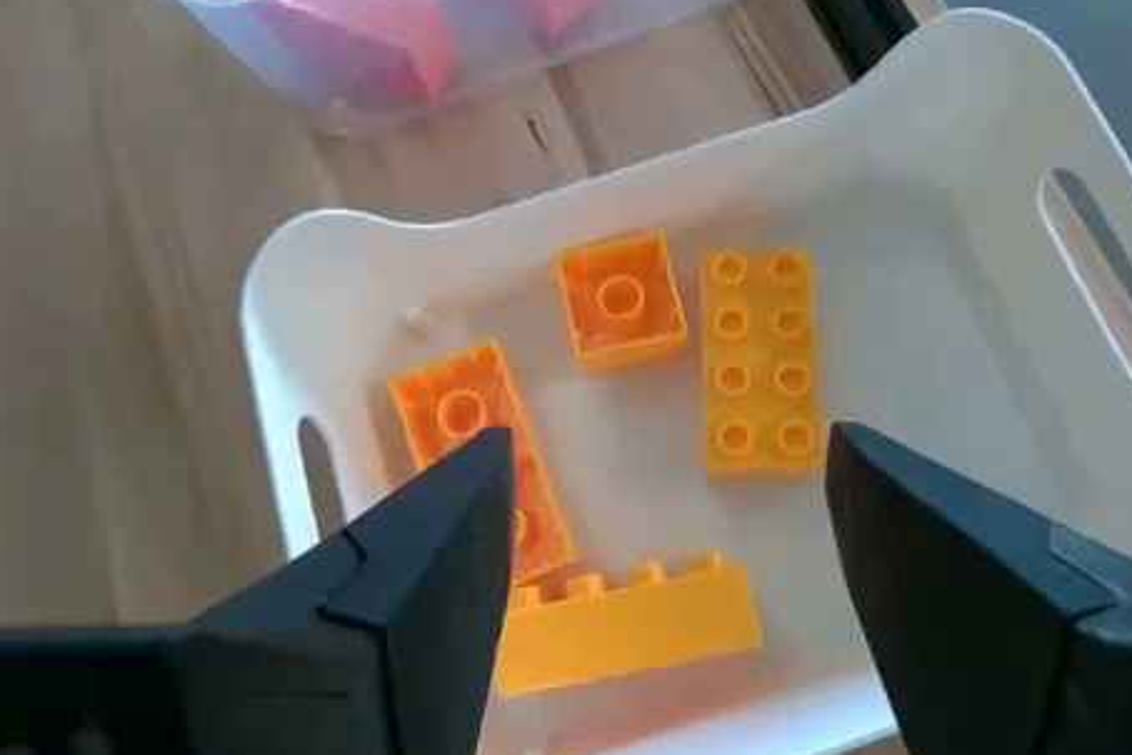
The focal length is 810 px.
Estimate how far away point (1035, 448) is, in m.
0.235
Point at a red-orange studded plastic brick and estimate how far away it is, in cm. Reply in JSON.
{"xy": [618, 278], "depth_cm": 23.7}
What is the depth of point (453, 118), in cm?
28.9
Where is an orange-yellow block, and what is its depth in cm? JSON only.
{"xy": [600, 633], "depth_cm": 19.9}
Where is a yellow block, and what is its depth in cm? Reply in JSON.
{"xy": [755, 283], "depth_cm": 23.3}
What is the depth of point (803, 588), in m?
0.227
